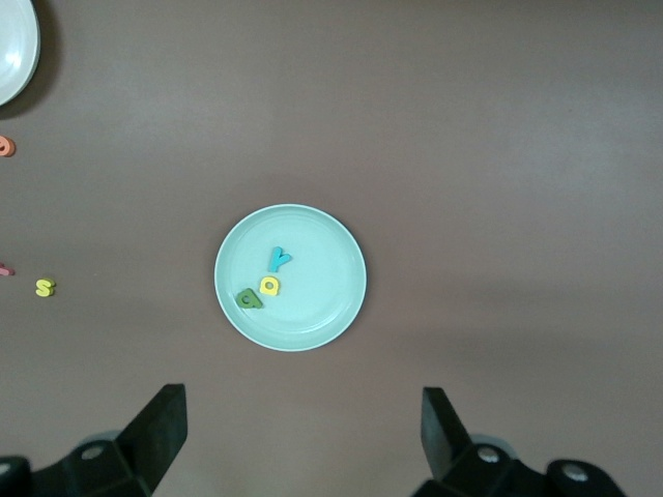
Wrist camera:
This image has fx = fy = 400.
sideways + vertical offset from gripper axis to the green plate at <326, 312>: right by 0.4 cm / down by 7.0 cm
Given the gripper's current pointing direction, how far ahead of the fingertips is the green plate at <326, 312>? approx. 38.0 cm
